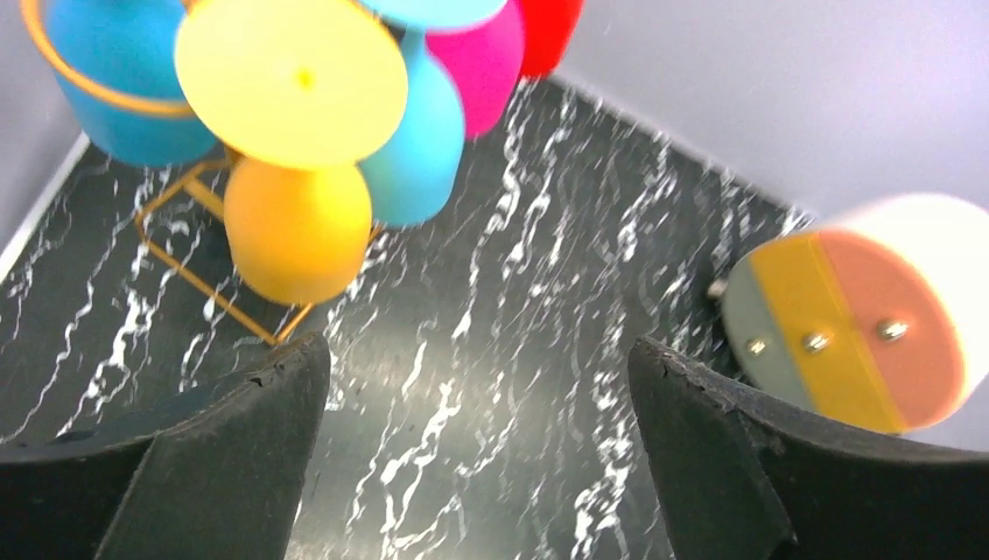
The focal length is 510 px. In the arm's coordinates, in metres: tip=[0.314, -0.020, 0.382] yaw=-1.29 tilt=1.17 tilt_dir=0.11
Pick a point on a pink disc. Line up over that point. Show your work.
Pink disc: at (478, 53)
Where the gripper would land: (334, 396)
Offset right in the image ≈ 0.039 m
Offset up in the image ≈ 0.192 m
Image right, in the arm's axes = (cos(yaw), sin(yaw)) = (cos(-1.29), sin(-1.29)) = (0.277, -0.961)
Image up, in the arm's axes = (-sin(yaw), cos(yaw)) = (0.961, 0.277)
Move = offset right * image right + offset up * image up = 0.039 * (0.277, -0.961) + 0.192 * (0.961, 0.277) = (0.195, 0.016) m
New position = tip + move = (0.314, -0.020) + (0.195, 0.016) = (0.509, -0.004) m
Length of the move = sqrt(0.195^2 + 0.016^2) = 0.196 m
Lined up before the move (within 0.02 m)? 0.196 >= 0.02, so no
